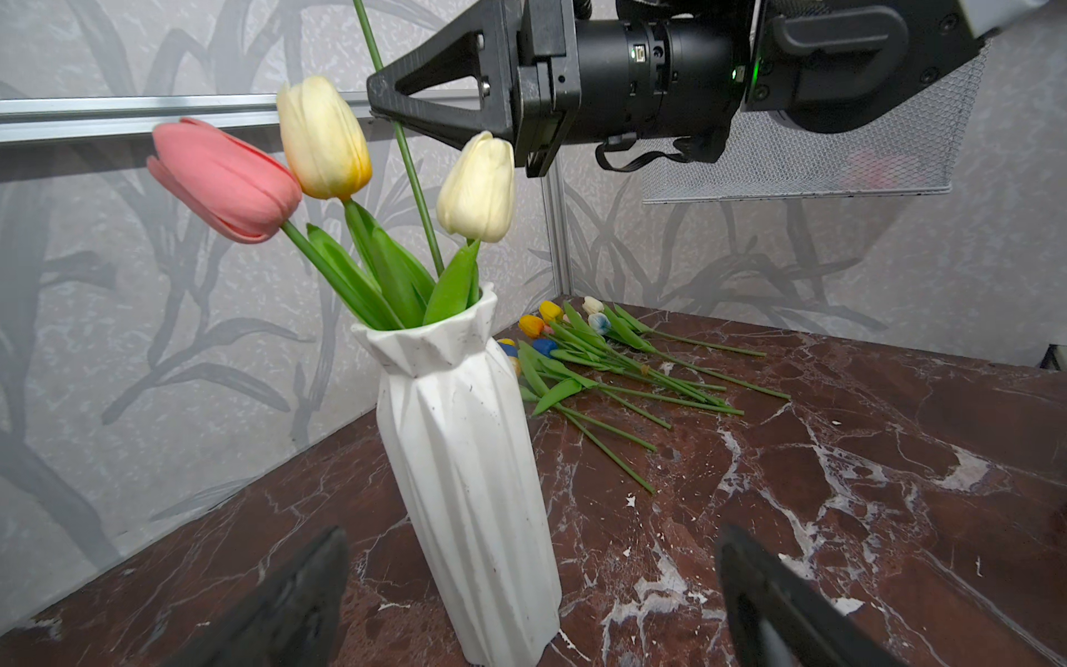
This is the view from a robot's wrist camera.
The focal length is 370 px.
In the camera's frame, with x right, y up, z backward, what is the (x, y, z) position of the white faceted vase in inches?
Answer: (-1.5, -1.7, -7.0)
